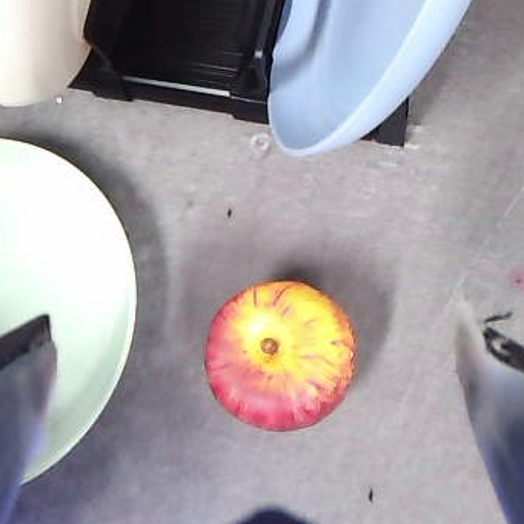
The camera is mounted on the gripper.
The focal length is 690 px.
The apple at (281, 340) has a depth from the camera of 31 centimetres.
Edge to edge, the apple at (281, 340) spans 7 centimetres.
